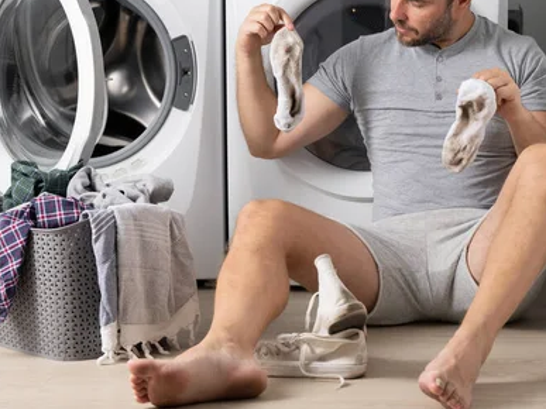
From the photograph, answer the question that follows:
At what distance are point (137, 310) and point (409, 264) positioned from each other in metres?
0.47

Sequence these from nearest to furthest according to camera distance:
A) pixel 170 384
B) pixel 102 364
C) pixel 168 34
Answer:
1. pixel 170 384
2. pixel 102 364
3. pixel 168 34

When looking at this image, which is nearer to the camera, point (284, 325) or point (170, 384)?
point (170, 384)

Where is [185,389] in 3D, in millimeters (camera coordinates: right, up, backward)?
(-116, -247, -1533)

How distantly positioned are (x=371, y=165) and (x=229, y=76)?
0.38 m

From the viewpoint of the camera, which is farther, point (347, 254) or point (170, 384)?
point (347, 254)

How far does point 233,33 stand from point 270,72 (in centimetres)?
13

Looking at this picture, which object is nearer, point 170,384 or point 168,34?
point 170,384

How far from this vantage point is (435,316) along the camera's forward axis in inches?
79.9

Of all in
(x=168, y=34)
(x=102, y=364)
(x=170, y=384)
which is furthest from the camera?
(x=168, y=34)

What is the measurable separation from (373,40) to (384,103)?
0.13 meters

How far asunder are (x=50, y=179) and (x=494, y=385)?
81 cm

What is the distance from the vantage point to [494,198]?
6.61 ft

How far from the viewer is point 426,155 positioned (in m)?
2.04

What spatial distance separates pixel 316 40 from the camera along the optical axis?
2.32 m

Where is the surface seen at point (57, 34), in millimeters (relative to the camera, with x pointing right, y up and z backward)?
(-441, 347, -2339)

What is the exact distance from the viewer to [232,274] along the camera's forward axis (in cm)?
172

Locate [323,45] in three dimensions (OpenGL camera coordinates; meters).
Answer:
(0.10, 0.32, -2.32)

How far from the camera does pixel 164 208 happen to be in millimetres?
1889

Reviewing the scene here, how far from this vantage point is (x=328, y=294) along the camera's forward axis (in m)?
1.74

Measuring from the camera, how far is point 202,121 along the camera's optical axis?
2.33 metres

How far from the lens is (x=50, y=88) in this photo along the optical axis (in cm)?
238

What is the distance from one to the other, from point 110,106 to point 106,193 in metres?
0.56
